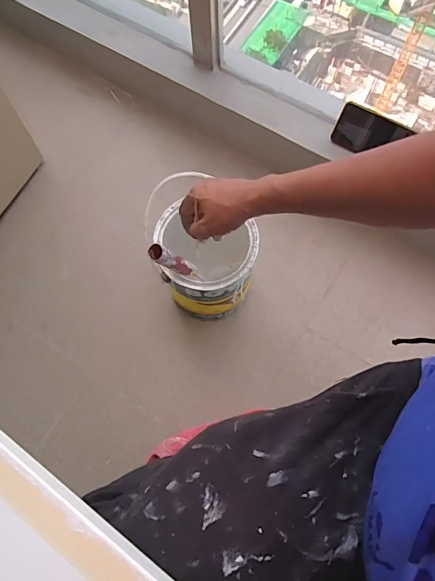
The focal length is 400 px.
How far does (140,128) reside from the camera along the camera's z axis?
933mm

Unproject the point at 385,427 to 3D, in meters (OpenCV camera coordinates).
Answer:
(0.153, 0.125, 0.363)

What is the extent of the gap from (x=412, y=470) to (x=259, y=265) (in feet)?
1.858

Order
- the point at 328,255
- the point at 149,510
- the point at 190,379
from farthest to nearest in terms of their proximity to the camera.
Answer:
the point at 328,255
the point at 190,379
the point at 149,510

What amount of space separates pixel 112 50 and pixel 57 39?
0.184 m

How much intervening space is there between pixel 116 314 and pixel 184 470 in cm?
49.6

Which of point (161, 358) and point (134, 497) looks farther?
point (161, 358)

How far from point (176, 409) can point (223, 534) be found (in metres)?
0.447

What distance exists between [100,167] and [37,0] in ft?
1.331

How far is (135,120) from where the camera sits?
936mm

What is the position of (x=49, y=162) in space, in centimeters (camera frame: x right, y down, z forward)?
(-38.2, -29.1, 90.5)

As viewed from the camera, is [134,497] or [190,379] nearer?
[134,497]

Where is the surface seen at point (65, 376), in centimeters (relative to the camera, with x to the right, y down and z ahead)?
(-29.3, 16.5, 76.6)

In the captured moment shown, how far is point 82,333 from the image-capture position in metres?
0.786

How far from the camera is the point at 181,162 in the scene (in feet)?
2.972

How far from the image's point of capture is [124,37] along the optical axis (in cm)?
86.1

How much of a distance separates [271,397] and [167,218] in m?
0.373

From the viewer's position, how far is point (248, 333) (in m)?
0.783

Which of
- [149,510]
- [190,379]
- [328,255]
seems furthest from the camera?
[328,255]

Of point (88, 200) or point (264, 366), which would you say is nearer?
point (264, 366)

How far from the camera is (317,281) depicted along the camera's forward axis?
82.3cm

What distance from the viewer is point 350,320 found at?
0.790 metres

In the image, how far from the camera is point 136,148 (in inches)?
36.59
